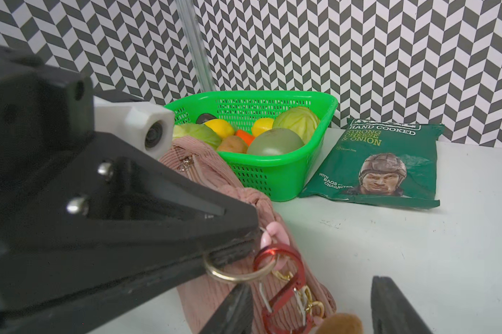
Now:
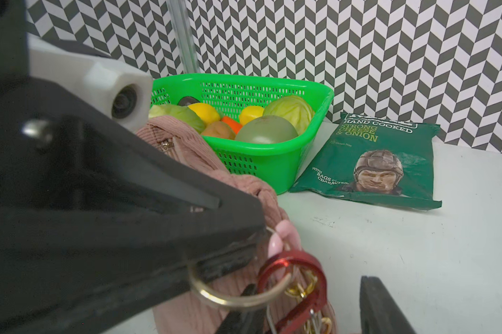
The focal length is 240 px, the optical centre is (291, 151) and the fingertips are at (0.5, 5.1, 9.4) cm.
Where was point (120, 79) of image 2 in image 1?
[150, 118]
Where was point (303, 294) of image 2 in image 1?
[290, 278]
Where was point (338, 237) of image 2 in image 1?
[343, 237]
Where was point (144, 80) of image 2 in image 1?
[168, 116]
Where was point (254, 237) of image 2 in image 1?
[249, 234]
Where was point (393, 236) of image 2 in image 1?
[396, 235]
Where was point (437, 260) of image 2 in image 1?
[436, 256]
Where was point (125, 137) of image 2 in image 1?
[154, 167]
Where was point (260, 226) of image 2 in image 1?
[254, 227]
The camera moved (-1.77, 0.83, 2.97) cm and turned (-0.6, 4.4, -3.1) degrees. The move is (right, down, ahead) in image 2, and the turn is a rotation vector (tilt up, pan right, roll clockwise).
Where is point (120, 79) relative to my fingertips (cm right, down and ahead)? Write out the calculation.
In image 1: (150, 118)
Lens distortion: small, but non-square pixels can throw off triangulation
Estimated depth: about 11.1 cm
Right of the camera: about -8.0 cm
Down from the camera: about -3.1 cm
Offset = (right, down, depth) - fingertips = (-8.0, -3.1, 11.1) - (0.5, 5.1, 9.4) = (-8.5, -8.2, 1.7) cm
Would closing now pinch that exact spot? no
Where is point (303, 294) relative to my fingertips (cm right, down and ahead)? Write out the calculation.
In image 1: (290, 278)
Lens distortion: small
With the camera's turn undone = (290, 278) rotated by (0.6, -4.4, 3.1) degrees = (265, 275)
Shift in x = 265 - 303 = -38 px
Pixels from centre = 265 - 291 = -26 px
Depth = (focal length * move right - pixels from centre * move ahead) / shift = (240 * (-1.77) - (-26) * 2.97) / (-38) = (-424.8 - (-77.22)) / (-38) = -347.58 / (-38) = 9.1 cm
Right of the camera: about 0.4 cm
Down from the camera: about 5.1 cm
Offset = (right, down, depth) - fingertips = (0.4, 5.1, 9.1) - (0.5, 5.1, 9.4) = (-0.1, 0.0, -0.3) cm
Would closing now pinch that exact spot? yes
